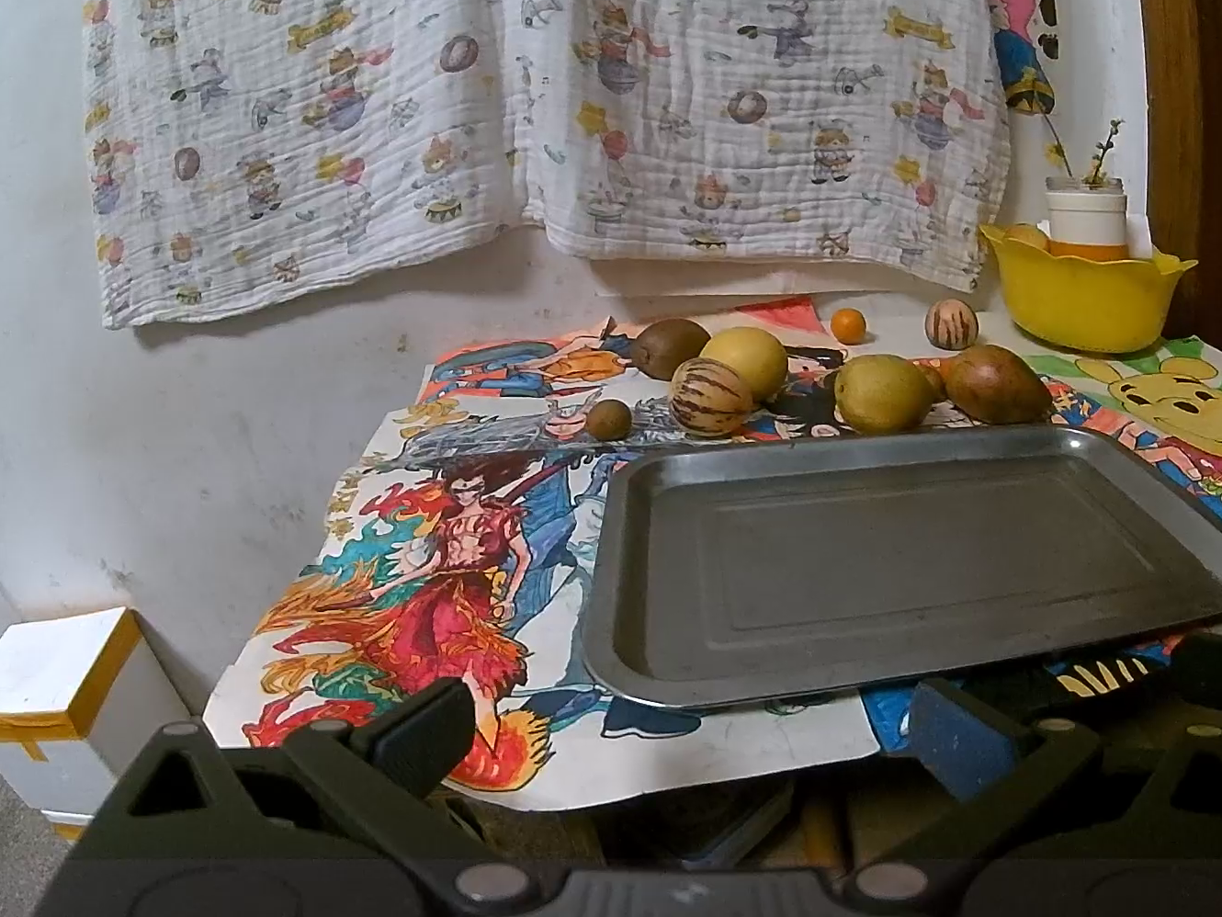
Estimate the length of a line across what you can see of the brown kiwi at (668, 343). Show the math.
True size ~ 5.8 cm
Endpoints: (639, 369), (694, 322)
Apparent size = sqrt((694 - 639)**2 + (369 - 322)**2) = 72 px
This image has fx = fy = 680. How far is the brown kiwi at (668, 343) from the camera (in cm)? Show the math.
Distance = focal length * true size / apparent size = 680 * 5.8 / 72 = 54.8 cm
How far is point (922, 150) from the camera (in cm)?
56.2
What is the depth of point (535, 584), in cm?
31.5
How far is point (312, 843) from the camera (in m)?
0.061
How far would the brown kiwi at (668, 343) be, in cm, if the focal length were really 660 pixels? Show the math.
Distance = focal length * true size / apparent size = 660 * 5.8 / 72 = 53.2 cm
